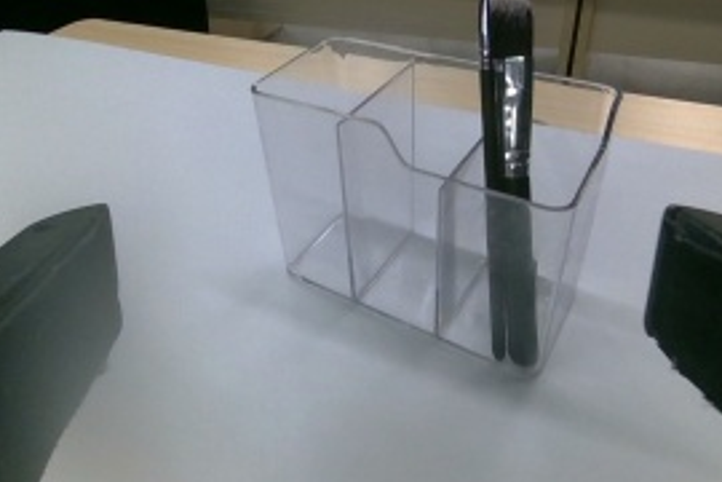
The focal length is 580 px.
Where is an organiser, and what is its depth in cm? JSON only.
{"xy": [356, 234], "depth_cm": 23.8}
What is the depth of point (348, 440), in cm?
21.4
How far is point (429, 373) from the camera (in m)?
0.234
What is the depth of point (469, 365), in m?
0.234
